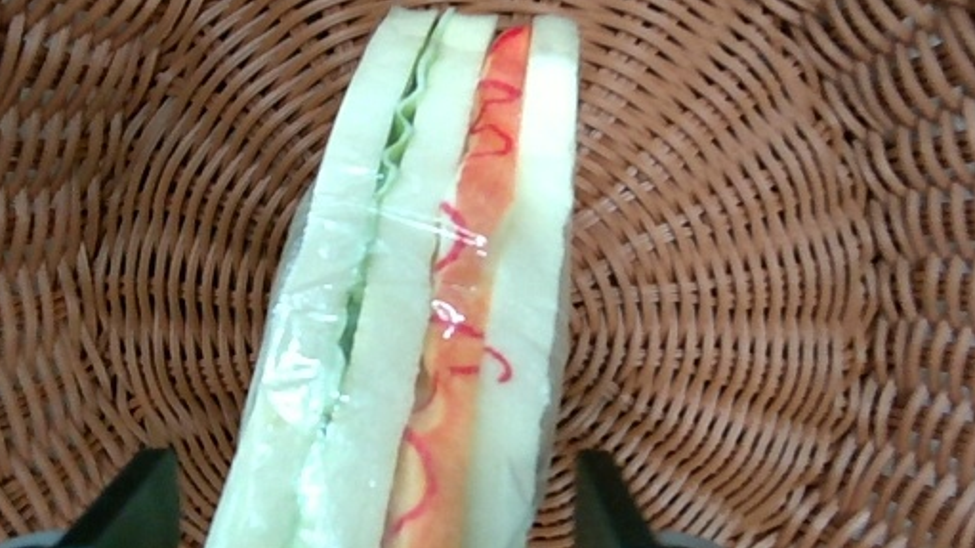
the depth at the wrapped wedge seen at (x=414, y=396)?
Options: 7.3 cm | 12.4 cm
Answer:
12.4 cm
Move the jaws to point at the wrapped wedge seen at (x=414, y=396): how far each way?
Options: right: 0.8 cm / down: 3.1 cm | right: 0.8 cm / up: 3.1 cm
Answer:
right: 0.8 cm / up: 3.1 cm
